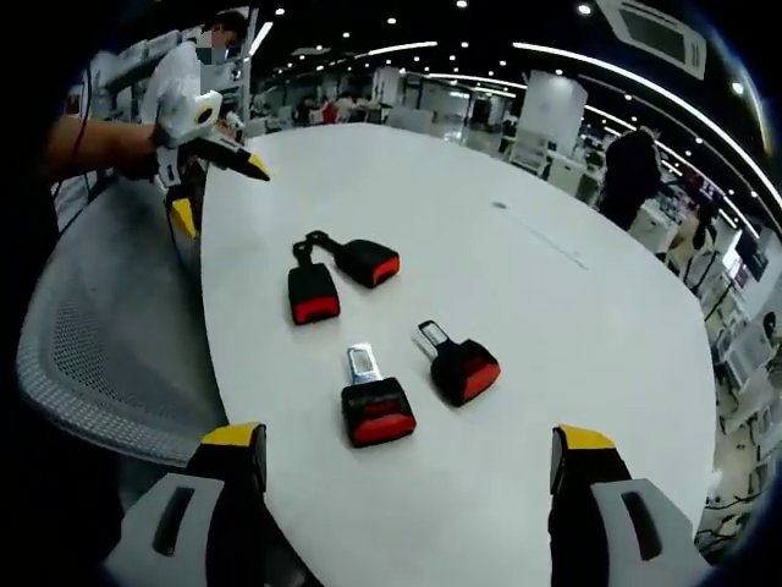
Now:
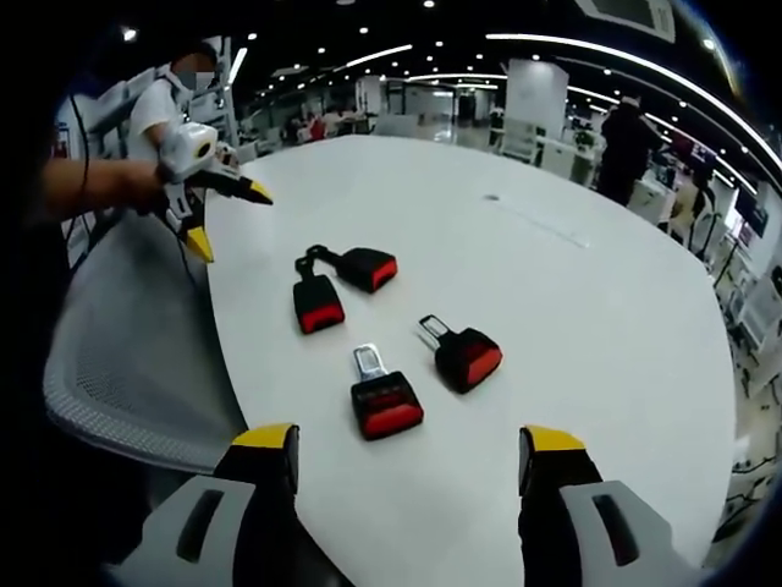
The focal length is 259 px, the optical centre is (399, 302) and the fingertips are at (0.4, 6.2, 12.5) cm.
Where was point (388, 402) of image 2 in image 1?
[380, 409]
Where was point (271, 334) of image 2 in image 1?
[262, 321]
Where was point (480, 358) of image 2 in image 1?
[478, 372]
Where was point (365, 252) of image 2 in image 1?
[368, 245]
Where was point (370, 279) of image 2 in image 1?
[371, 274]
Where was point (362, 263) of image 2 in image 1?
[363, 256]
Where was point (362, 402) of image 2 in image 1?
[352, 408]
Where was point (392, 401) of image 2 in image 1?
[385, 409]
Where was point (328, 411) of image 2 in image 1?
[315, 413]
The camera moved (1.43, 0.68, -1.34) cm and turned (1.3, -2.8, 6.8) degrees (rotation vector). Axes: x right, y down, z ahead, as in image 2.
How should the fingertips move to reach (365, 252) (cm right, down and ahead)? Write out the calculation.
Same point in image 1: (368, 245)
Lens distortion: too large to triangulate
Depth ≈ 34.1 cm
Right of the camera = (x − centre x) × depth / focal length = (365 − 399) × 34.1 / 259 = -4.5 cm
Down from the camera = (y − centre y) × depth / focal length = (252 − 302) × 34.1 / 259 = -6.6 cm
Offset = (right, down, depth) − fingertips = (-4.5, -6.6, 34.1) − (0.4, 6.2, 12.5) = (-4.9, -12.8, 21.6) cm
Would the fingertips close on that exact spot? no
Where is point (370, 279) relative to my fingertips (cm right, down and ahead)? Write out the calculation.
Same point in image 1: (371, 274)
Lens distortion: small
With the camera's turn undone = (371, 274) rotated by (-1.3, 2.8, -6.8) degrees = (381, 283)
Parallax in x = 381 − 370 = 11 px
Pixels from centre = 381 − 399 = -18 px
Depth = (focal length × move right − pixels from centre × move ahead) / parallax = (259 × 1.43 − (-18) × (-1.34)) / 11 = (370.37 − 24.12) / 11 = 346.25 / 11 = 31.5 cm
Right of the camera = (x − centre x) × depth / focal length = (370 − 399) × 31.5 / 259 = -3.5 cm
Down from the camera = (y − centre y) × depth / focal length = (279 − 302) × 31.5 / 259 = -2.8 cm
Offset = (right, down, depth) − fingertips = (-3.5, -2.8, 31.5) − (0.4, 6.2, 12.5) = (-3.9, -9.0, 19.0) cm
Would the fingertips close on that exact spot? no
